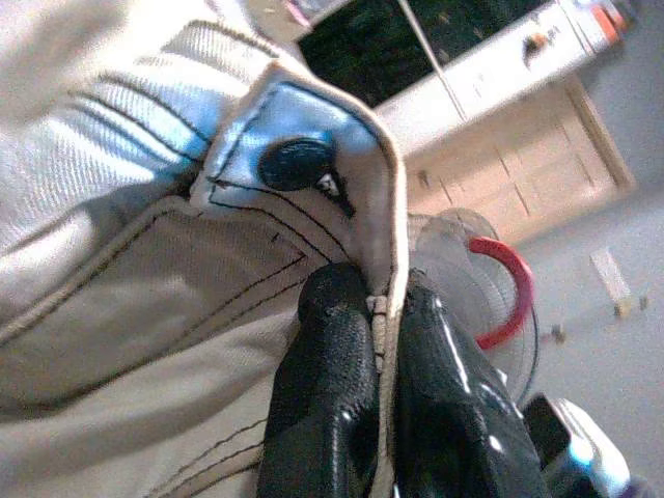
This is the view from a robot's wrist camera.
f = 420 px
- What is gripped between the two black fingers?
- the edge of the pale garment
- Distance from camera: which is greater, the surface at (x=426, y=293) or the surface at (x=192, y=348)?
- The surface at (x=192, y=348).
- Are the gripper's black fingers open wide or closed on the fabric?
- closed on the fabric
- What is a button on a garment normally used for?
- fastening it closed
- Find the distance between the dark button seen at (x=296, y=164) and the surface at (x=328, y=387).
- 5 cm.
- camera to the dark button seen at (x=296, y=164) distance pls
- 9 cm.
- I need to know which of the surface at (x=154, y=390) and the surface at (x=369, y=355) is farther from the camera.
- The surface at (x=154, y=390).
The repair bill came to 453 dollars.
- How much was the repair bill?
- 453 dollars
